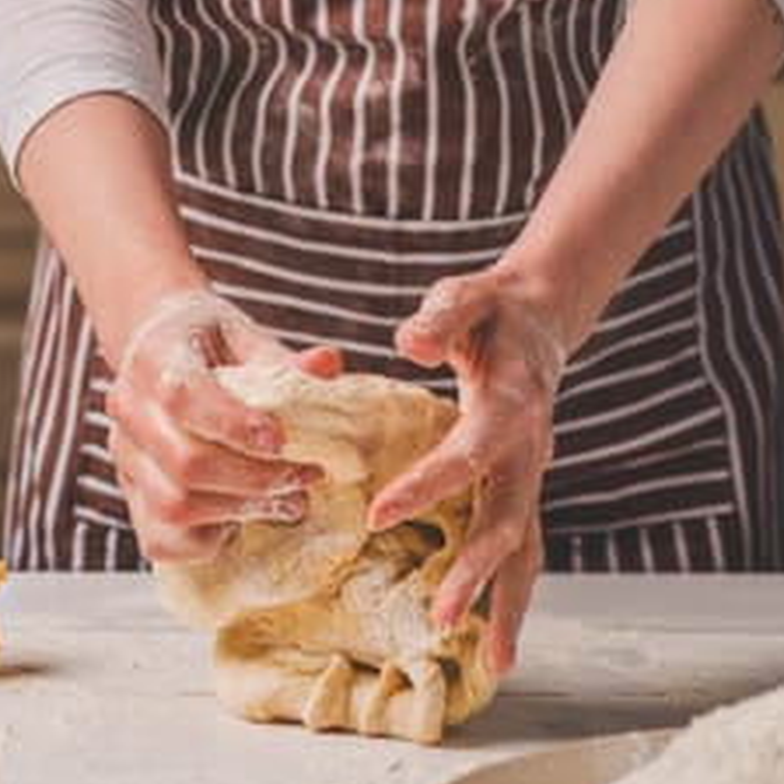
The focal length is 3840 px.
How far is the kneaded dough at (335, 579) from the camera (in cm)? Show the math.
Edge pixels: (349, 373), (349, 734)
Actual span ≈ 16.2 cm
Span in pixels = 734 - 373 = 361 px
Distance from the camera = focal length * actual span / span in pixels = 3840 * 16.2 / 361 = 172.3 cm
